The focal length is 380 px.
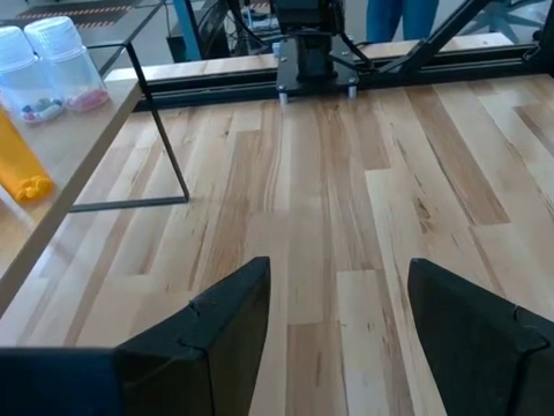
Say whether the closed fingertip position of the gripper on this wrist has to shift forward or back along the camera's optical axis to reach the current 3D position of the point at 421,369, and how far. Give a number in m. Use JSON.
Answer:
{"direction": "forward", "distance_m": 0.151}

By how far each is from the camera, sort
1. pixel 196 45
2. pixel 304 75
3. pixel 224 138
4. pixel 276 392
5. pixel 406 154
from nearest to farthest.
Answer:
pixel 276 392 < pixel 406 154 < pixel 224 138 < pixel 304 75 < pixel 196 45

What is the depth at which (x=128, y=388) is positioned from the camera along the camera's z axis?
0.036 meters

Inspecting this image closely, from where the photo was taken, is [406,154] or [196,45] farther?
[196,45]

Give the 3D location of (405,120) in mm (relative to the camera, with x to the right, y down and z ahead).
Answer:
(176, -119, 495)

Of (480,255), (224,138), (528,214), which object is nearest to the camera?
(480,255)

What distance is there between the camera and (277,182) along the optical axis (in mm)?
440

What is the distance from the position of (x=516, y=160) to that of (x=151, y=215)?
0.419 m

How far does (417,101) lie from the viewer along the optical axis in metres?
0.529

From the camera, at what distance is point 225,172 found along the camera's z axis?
1.537ft

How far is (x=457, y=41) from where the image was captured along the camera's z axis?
0.634 metres

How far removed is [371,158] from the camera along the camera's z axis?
0.445 metres

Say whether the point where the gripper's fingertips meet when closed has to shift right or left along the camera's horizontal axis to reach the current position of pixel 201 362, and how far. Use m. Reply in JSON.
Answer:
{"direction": "left", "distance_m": 0.032}

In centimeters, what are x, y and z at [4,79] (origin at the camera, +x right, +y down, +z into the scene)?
(-19.6, -9.3, 28.8)

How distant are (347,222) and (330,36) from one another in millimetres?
313

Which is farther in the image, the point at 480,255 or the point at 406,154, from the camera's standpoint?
the point at 406,154

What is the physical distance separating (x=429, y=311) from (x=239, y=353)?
0.047m

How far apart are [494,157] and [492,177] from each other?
38mm

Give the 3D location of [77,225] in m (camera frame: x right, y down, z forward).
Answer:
(-0.220, 0.020, 0.437)

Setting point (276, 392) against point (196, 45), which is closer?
point (276, 392)

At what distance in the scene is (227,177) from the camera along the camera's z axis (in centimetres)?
46.2

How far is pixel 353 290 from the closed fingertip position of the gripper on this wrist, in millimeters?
220

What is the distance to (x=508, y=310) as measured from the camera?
69mm

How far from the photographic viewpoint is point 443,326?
82 mm

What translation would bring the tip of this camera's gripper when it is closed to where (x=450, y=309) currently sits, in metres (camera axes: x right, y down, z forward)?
(0.018, 0.002, -0.029)

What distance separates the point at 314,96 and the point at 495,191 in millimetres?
309

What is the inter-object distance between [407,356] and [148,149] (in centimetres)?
42.7
